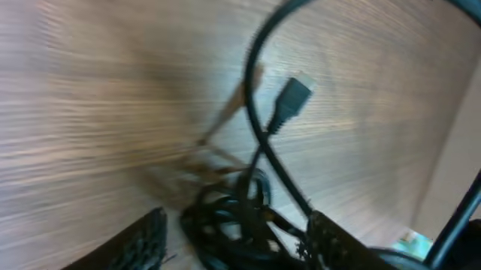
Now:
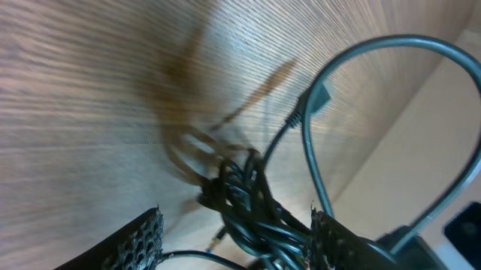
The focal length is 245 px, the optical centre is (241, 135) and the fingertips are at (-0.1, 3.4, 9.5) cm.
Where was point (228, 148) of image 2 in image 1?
[217, 172]
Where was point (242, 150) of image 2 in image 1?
[235, 171]
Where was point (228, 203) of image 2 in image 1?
[209, 231]
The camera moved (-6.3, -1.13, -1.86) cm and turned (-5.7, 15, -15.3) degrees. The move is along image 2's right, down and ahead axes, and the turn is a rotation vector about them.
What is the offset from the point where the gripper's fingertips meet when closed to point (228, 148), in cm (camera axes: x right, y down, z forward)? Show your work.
In image 1: (217, 172)
Lens distortion: small
Corrected for the turn = (217, 172) rotated by (5.7, -15, 15.3) degrees = (144, 132)
Parallax in x = 144 − 228 = -84 px
Pixels from centre = 144 − 241 = -97 px
Depth = (focal length × move right − pixels from centre × move ahead) ÷ parallax = (245 × (-6.3) − (-97) × (-1.86)) ÷ (-84) = (-1543.5 − 180.42) ÷ (-84) = -1723.92 ÷ (-84) = 20.5 cm
Right of the camera = (x − centre x) × depth ÷ focal length = (228 − 241) × 20.5 ÷ 245 = -1.1 cm
Down from the camera = (y − centre y) × depth ÷ focal length = (148 − 135) × 20.5 ÷ 245 = 1.1 cm
From the fingertips = (right, down, depth) − fingertips = (-1.1, 1.1, 20.5) − (-0.1, 3.4, 9.5) = (-1.0, -2.3, 11.0) cm
Is that point where the fingertips would close? no
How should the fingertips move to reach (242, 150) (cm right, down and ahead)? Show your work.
In image 1: (235, 171)
Lens distortion: small
Corrected for the turn = (235, 171) rotated by (5.7, -15, 15.3) degrees = (163, 136)
Parallax in x = 163 − 242 = -79 px
Pixels from centre = 163 − 241 = -78 px
Depth = (focal length × move right − pixels from centre × move ahead) ÷ parallax = (245 × (-6.3) − (-78) × (-1.86)) ÷ (-79) = (-1543.5 − 145.08) ÷ (-79) = -1688.58 ÷ (-79) = 21.4 cm
Right of the camera = (x − centre x) × depth ÷ focal length = (242 − 241) × 21.4 ÷ 245 = 0.1 cm
Down from the camera = (y − centre y) × depth ÷ focal length = (150 − 135) × 21.4 ÷ 245 = 1.3 cm
From the fingertips = (right, down, depth) − fingertips = (0.1, 1.3, 21.4) − (-0.1, 3.4, 9.5) = (0.2, -2.1, 11.9) cm
Is that point where the fingertips would close? no
